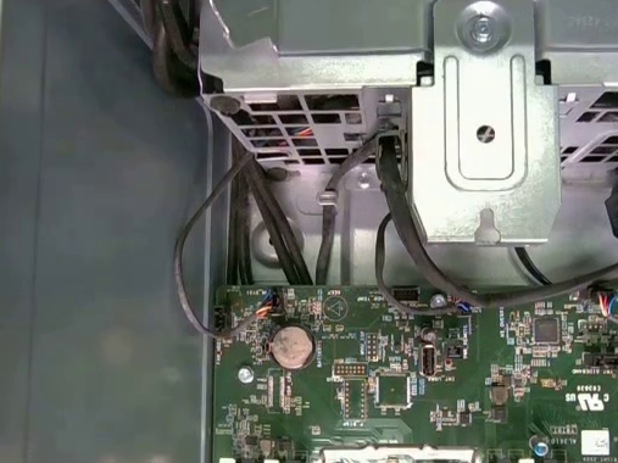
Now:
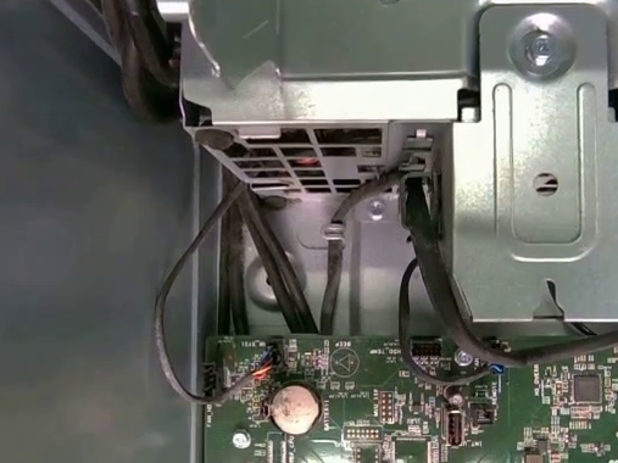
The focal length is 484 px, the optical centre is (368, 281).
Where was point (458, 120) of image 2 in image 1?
[417, 85]
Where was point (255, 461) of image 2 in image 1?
[257, 393]
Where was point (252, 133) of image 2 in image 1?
[255, 98]
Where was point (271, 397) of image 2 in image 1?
[271, 337]
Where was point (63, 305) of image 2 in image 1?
[107, 227]
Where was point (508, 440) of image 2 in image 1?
[478, 376]
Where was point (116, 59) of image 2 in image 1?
[149, 43]
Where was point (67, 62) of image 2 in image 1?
[113, 41]
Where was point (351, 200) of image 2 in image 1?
[342, 169]
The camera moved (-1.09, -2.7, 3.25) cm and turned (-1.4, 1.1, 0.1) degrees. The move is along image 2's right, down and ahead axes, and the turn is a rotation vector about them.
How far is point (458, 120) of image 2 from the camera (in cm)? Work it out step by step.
In image 1: (417, 85)
Lens distortion: small
With the camera's turn undone = (417, 85) rotated by (1.4, -1.1, -0.1) degrees = (408, 71)
Disparity in x = 408 - 458 = -50 px
Pixels from centre = 408 - 368 = 40 px
Depth = (focal length · move right - pixels from centre · move ahead) / disparity = (484 · (-1.09) - 40 · 3.25) / (-50) = (-527.56 - 130) / (-50) = -657.56 / (-50) = 13.2 cm
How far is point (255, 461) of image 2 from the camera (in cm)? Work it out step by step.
In image 1: (257, 393)
Lens distortion: small
With the camera's turn undone = (257, 393) rotated by (1.4, -1.1, -0.1) degrees = (248, 381)
Disparity in y = 381 - 461 = -80 px
Pixels from centre = 381 - 281 = 100 px
Depth = (focal length · move down - pixels from centre · move ahead) / disparity = (484 · (-2.7) - 100 · 3.25) / (-80) = (-1306.8 - 325) / (-80) = -1631.8 / (-80) = 20.4 cm
